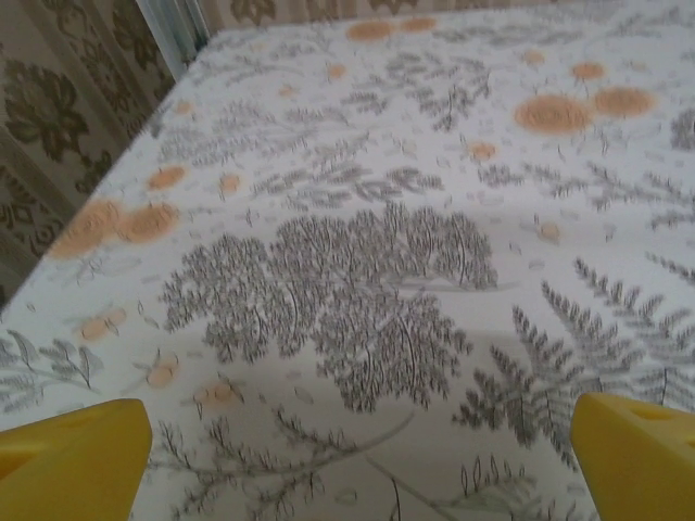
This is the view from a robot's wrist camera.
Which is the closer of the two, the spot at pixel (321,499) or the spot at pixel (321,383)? the spot at pixel (321,499)
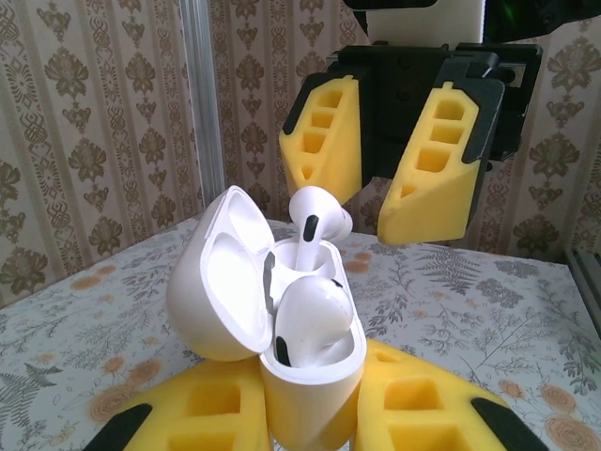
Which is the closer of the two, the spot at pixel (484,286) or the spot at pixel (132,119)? the spot at pixel (484,286)
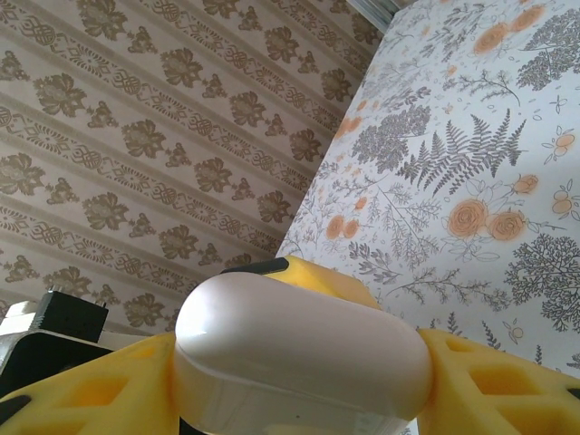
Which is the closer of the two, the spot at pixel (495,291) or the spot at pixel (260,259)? the spot at pixel (495,291)
